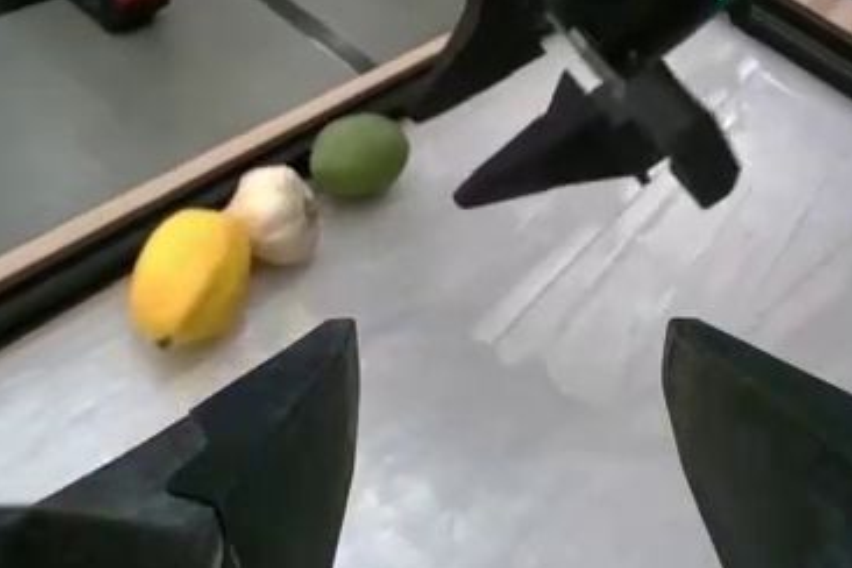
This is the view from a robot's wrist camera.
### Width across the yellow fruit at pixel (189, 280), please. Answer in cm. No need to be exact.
I'd put it at 5 cm.

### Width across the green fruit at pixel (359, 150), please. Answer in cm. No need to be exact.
I'd put it at 5 cm.

